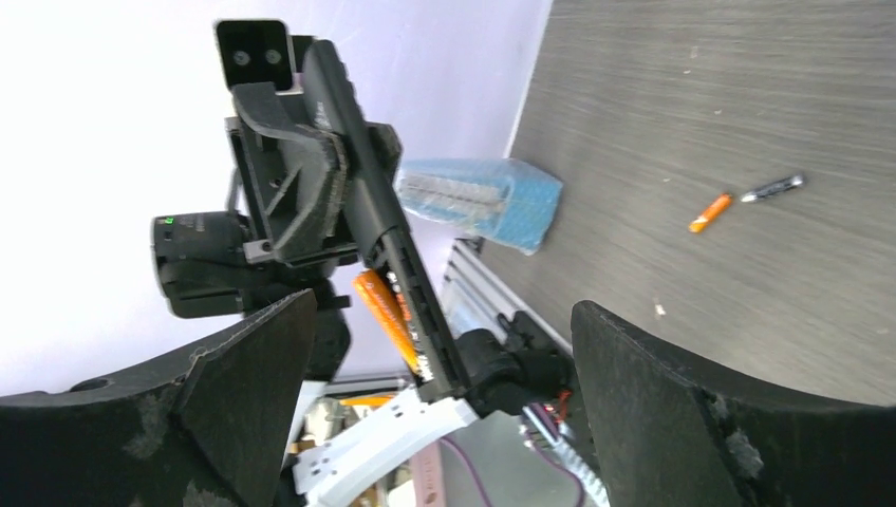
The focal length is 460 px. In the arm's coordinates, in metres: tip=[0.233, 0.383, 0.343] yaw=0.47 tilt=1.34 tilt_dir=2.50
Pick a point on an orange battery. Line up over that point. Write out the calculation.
Orange battery: at (710, 213)
Going straight down, the gripper lands at: (878, 323)
Gap right in the picture ≈ -0.097 m
Gap up in the picture ≈ 0.096 m
Picture right, in the arm's axes = (cos(yaw), sin(yaw)) = (cos(0.47), sin(0.47)) = (0.892, 0.453)
Picture up, in the arm's axes = (-sin(yaw), cos(yaw)) = (-0.453, 0.892)
Move = gap right * picture right + gap up * picture up = -0.097 * (0.892, 0.453) + 0.096 * (-0.453, 0.892) = (-0.130, 0.042) m
Target = tip + move = (0.233, 0.383) + (-0.130, 0.042) = (0.103, 0.425) m
Length of the move = sqrt((-0.130)^2 + 0.042^2) = 0.137 m
Lined up to begin with (within 0.02 m)? 0.137 >= 0.02, so no
